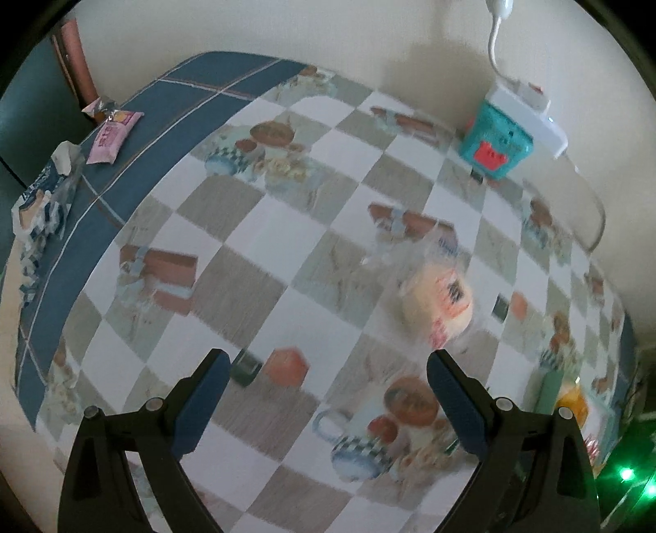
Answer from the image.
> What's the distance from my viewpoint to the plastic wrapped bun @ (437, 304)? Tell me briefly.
I'd estimate 158 mm.
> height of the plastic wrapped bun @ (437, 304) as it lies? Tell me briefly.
Its top is 43 mm up.
